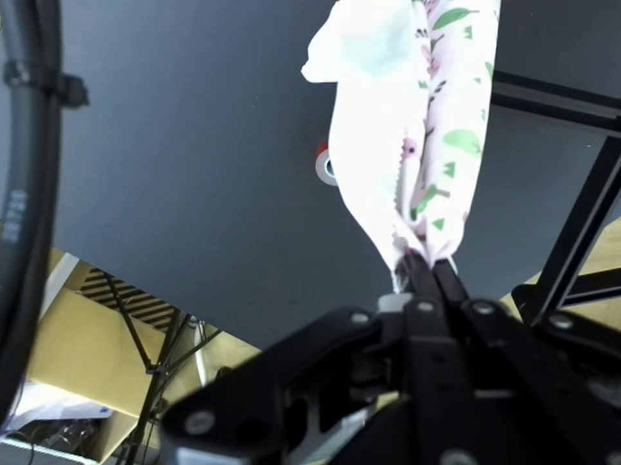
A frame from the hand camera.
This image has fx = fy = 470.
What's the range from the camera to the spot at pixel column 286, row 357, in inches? 4.1 in.
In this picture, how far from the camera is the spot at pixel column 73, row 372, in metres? 1.320 m.
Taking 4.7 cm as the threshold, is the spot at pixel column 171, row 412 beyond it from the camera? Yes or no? Yes.
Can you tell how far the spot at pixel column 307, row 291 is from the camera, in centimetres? 70.3 cm.
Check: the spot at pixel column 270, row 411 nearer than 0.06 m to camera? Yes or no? No.
